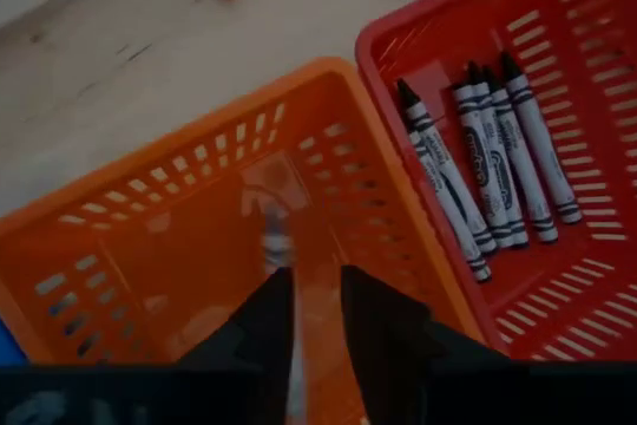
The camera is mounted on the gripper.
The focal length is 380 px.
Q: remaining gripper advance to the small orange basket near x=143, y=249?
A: about 4.5 centimetres
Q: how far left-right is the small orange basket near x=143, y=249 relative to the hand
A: left 6.9 centimetres
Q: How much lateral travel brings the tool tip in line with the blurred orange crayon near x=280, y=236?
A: left 1.3 centimetres
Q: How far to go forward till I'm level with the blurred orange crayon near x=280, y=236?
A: about 5.7 centimetres
